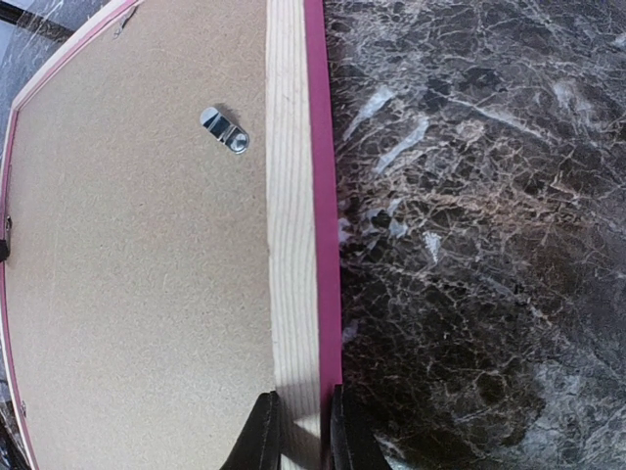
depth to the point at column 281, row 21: 9.9 centimetres
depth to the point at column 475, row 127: 8.8 centimetres
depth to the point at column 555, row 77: 7.6 centimetres
